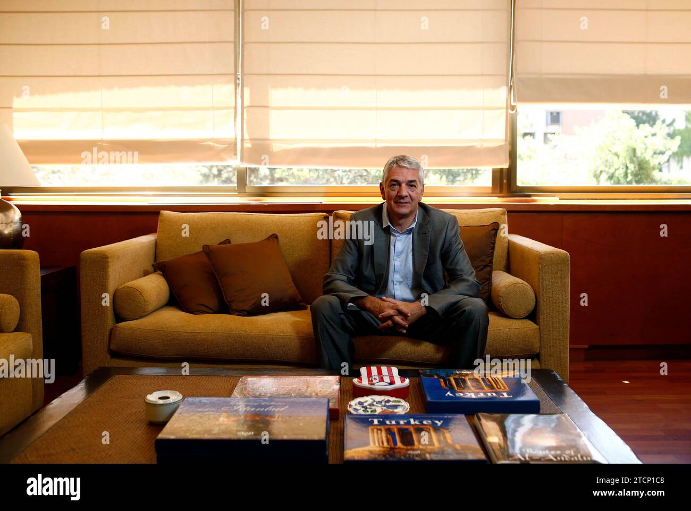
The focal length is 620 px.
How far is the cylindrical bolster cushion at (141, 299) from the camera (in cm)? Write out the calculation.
Opposite edges: (113, 309), (169, 287)
Real size ≈ 25.2 cm
Size in pixels = √((169 − 113)² + (309 − 287)²) = 60 px
Distance = focal length × real size ÷ size in pixels = 620 × 25.2 ÷ 60 = 260.4 cm
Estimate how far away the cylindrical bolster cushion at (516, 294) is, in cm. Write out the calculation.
Opposite edges: (512, 275), (512, 318)
Real size ≈ 17.9 cm
Size in pixels = 318 − 275 = 43 px
Distance = focal length × real size ÷ size in pixels = 620 × 17.9 ÷ 43 = 258.1 cm
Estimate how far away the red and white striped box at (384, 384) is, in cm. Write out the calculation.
Opposite edges: (352, 381), (409, 382)
Real size ≈ 16.0 cm
Size in pixels = √((409 − 352)² + (382 − 381)²) = 57 px
Distance = focal length × real size ÷ size in pixels = 620 × 16.0 ÷ 57 = 174.0 cm
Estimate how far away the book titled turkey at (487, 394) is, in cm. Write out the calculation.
Opposite edges: (424, 391), (534, 392)
Real size ≈ 29.3 cm
Size in pixels = √((534 − 424)² + (392 − 391)²) = 110 px
Distance = focal length × real size ÷ size in pixels = 620 × 29.3 ÷ 110 = 165.1 cm
